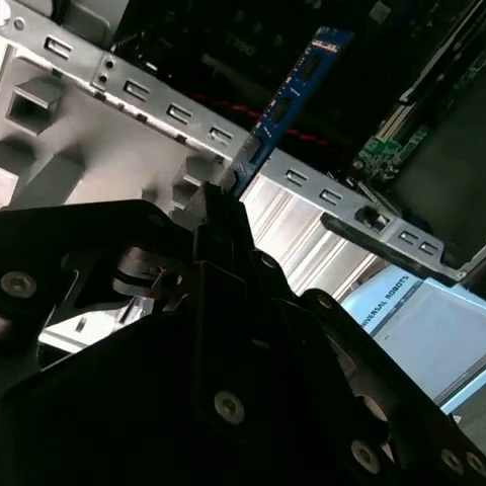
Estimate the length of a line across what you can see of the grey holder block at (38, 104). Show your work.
True span ≈ 3.8 cm
Endpoints: (12, 96), (56, 110)
Span in pixels = √((56 - 12)² + (110 - 96)²) = 46 px
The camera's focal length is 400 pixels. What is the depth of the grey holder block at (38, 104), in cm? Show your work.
Distance = focal length × true span / span in pixels = 400 × 3.8 / 46 = 33.0 cm
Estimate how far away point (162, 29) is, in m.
0.308
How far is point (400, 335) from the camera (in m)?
0.447
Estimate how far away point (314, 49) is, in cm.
13.9
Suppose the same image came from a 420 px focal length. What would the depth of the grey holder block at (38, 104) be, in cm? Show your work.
Distance = focal length × true span / span in pixels = 420 × 3.8 / 46 = 34.7 cm
